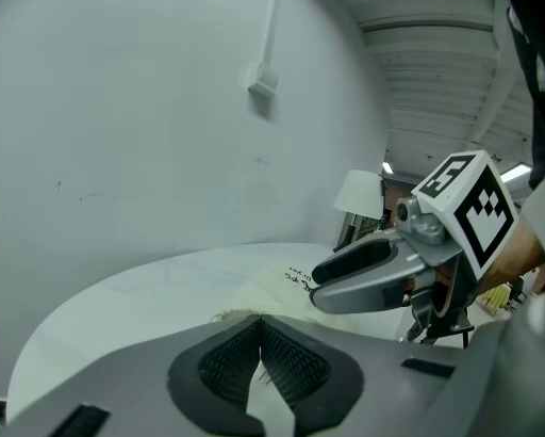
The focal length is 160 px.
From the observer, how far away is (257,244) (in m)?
0.62

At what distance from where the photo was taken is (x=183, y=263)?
383 millimetres

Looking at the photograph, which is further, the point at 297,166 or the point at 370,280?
the point at 297,166

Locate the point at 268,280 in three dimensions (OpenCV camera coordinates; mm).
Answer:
(-6, 108, 265)

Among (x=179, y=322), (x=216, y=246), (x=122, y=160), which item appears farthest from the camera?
(x=216, y=246)

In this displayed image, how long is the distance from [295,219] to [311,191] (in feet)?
0.56

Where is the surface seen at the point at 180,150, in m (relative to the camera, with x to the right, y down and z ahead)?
(-0.235, -0.183, 0.370)

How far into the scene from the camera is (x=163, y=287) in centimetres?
28.1

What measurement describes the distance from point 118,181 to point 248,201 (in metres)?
0.40

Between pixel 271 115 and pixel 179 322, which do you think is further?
pixel 271 115

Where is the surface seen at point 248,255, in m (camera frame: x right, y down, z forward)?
(-0.079, 0.122, 0.519)

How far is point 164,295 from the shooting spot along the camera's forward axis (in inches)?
10.19

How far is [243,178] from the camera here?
1.733ft

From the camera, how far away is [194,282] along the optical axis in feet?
1.06

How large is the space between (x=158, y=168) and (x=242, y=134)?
273 mm

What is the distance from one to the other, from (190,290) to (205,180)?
0.997 feet

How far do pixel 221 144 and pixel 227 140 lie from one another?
0.02 m

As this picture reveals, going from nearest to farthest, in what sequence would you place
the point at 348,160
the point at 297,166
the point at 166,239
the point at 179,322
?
the point at 179,322 < the point at 166,239 < the point at 297,166 < the point at 348,160

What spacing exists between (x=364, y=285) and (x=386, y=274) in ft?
0.06

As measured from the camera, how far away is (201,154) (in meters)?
0.41

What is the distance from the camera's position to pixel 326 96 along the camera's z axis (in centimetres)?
72.1

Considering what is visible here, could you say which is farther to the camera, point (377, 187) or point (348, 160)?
point (348, 160)

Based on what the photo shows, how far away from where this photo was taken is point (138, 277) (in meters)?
0.28
